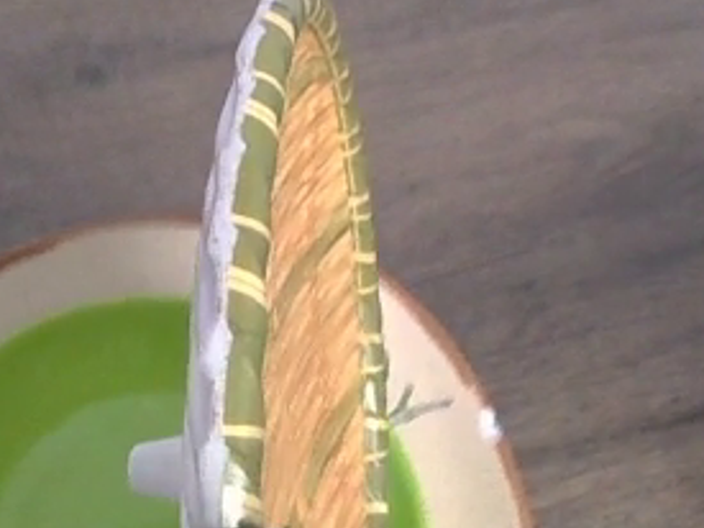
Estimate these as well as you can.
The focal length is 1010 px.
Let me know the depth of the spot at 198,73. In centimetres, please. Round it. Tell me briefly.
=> The range from the camera to the spot at 198,73 is 41 cm.
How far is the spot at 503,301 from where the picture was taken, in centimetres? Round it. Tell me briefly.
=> The range from the camera to the spot at 503,301 is 37 cm.
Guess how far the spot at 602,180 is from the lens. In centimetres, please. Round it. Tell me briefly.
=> The distance between the lens and the spot at 602,180 is 42 cm.
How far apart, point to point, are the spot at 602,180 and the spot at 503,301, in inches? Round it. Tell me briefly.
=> The distance of the spot at 602,180 from the spot at 503,301 is about 3 in.
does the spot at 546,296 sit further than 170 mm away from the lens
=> yep
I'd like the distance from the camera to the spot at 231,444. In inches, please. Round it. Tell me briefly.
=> The spot at 231,444 is at a depth of 3 in.
